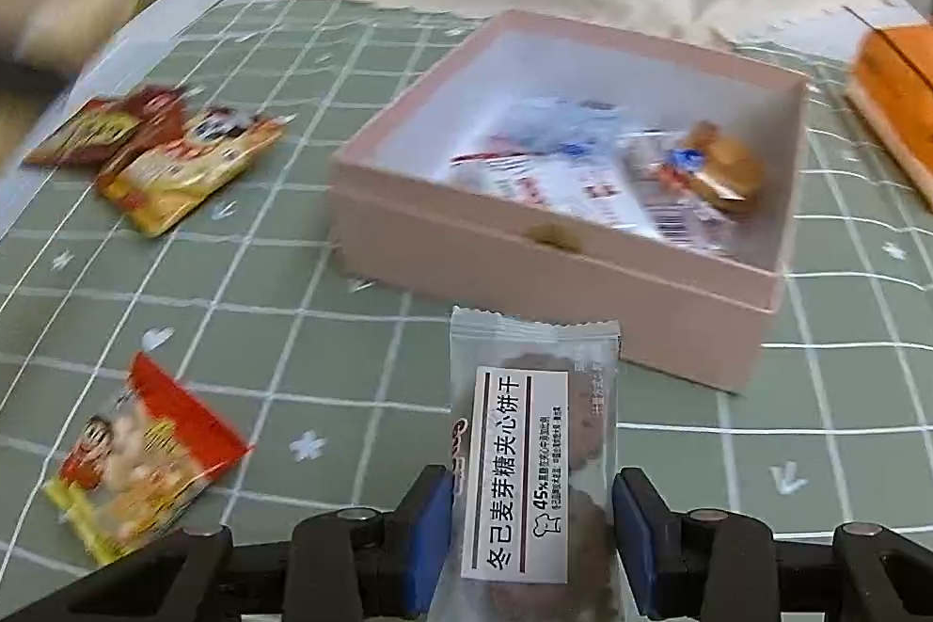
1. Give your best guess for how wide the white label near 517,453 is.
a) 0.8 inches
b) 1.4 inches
a
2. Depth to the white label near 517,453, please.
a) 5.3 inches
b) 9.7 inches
a
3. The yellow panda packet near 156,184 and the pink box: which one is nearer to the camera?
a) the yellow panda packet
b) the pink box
b
